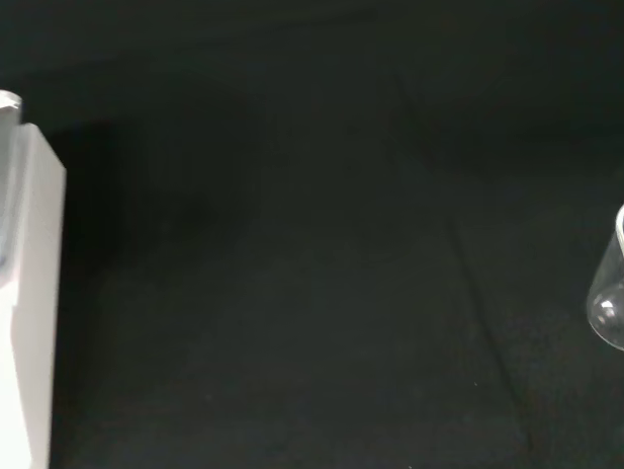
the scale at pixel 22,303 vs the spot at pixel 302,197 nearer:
The scale at pixel 22,303.
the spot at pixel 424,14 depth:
55.5 cm.
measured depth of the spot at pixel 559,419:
32.5 cm.
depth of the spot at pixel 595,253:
38.5 cm.
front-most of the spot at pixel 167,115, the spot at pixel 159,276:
The spot at pixel 159,276.
